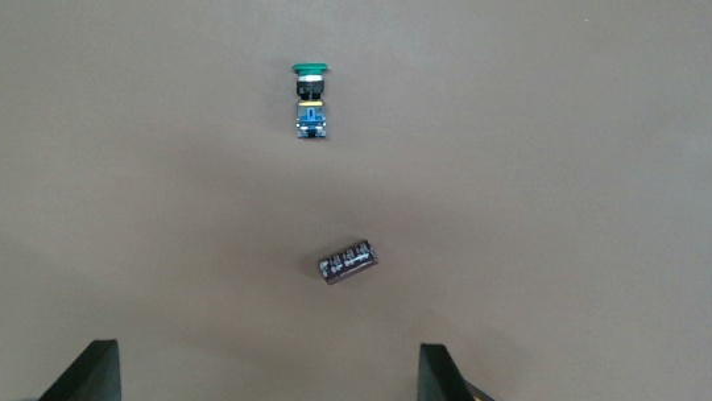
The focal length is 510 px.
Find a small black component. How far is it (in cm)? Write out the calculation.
Pixel: (355, 257)
Edge pixels: (322, 273), (372, 250)
Apparent span = √((372 - 322)² + (273 - 250)²) = 55 px
Physical span ≈ 6.2 cm
Depth = focal length × physical span / apparent span = 510 × 6.2 / 55 = 57.5 cm
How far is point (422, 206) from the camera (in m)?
0.580
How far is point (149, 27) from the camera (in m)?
0.560
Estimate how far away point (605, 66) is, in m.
0.548
